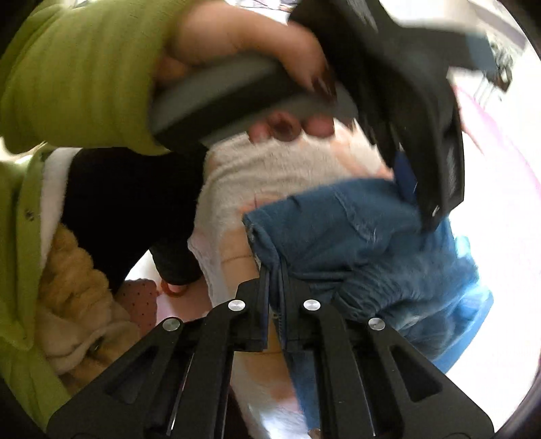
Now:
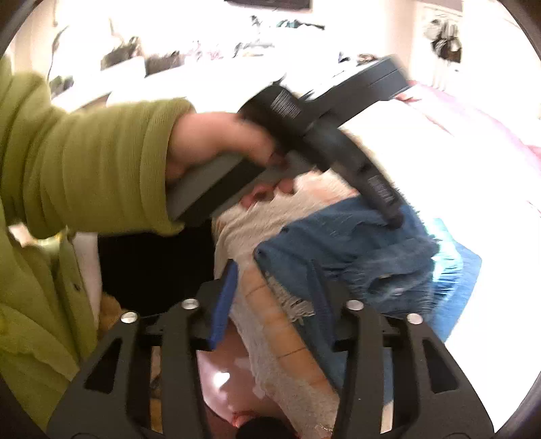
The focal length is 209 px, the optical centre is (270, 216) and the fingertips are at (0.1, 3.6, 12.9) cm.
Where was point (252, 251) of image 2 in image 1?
[243, 207]
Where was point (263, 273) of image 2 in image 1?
[249, 241]
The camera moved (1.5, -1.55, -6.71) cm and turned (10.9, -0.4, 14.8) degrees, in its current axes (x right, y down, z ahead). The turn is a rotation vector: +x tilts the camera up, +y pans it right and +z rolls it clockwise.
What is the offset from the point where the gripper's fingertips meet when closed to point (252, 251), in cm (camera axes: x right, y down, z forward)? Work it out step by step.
Match in image 1: (243, 207)
Lens distortion: small
With the camera's turn undone = (243, 207) rotated by (-10.9, 0.4, -14.8) degrees = (248, 254)
Disparity in x = 248 - 252 = -4 px, too small to triangulate
Estimated depth ~ 24.3 cm
Right of the camera = (x - centre x) * depth / focal length = (252 - 270) * 24.3 / 209 = -2.1 cm
Down from the camera = (y - centre y) * depth / focal length = (251 - 216) * 24.3 / 209 = 4.1 cm
From the fingertips = (right, down, depth) - fingertips = (-2.1, 4.1, 24.3) - (0.1, 3.6, 12.9) = (-2.2, 0.5, 11.4) cm
Between the fingers? no
